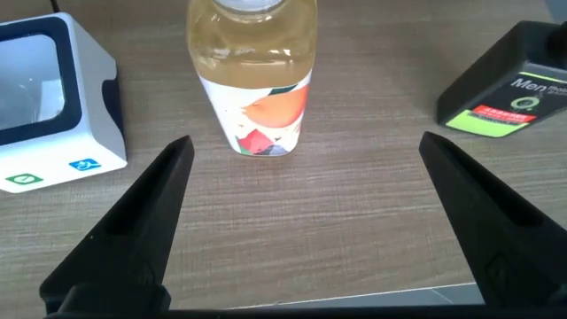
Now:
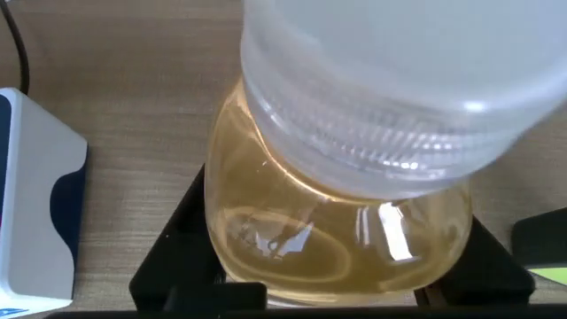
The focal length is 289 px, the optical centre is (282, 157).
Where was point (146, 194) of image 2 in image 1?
[165, 95]
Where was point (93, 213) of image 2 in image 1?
[129, 110]
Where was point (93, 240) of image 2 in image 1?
[134, 129]
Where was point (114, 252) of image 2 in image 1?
[149, 135]
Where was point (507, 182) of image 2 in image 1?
[438, 69]
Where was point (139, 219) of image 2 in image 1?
[162, 112]
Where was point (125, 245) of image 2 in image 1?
[155, 130]
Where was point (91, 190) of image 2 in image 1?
[124, 95]
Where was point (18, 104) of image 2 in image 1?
[70, 22]
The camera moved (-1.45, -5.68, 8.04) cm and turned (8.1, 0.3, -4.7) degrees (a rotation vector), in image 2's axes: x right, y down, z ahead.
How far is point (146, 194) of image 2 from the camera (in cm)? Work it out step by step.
Match in image 1: (165, 95)
Lens distortion: small
With the camera's turn undone = (165, 95) rotated by (-8.1, -0.3, 4.7) degrees = (170, 127)
Disparity in y = 127 - 194 = -67 px
Pixels from centre = 127 - 157 = -30 px
Depth = (focal length × move down - pixels from centre × move ahead) / disparity = (289 × (-5.68) - (-30) × 8.04) / (-67) = (-1641.52 - (-241.2)) / (-67) = -1400.32 / (-67) = 20.9 cm
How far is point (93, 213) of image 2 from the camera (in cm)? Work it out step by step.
Match in image 1: (129, 110)
Lens distortion: small
With the camera's turn undone = (129, 110) rotated by (-8.1, -0.3, 4.7) degrees = (132, 139)
Disparity in y = 139 - 213 = -74 px
Pixels from centre = 139 - 157 = -18 px
Depth = (focal length × move down - pixels from centre × move ahead) / disparity = (289 × (-5.68) - (-18) × 8.04) / (-74) = (-1641.52 - (-144.72)) / (-74) = -1496.8 / (-74) = 20.2 cm
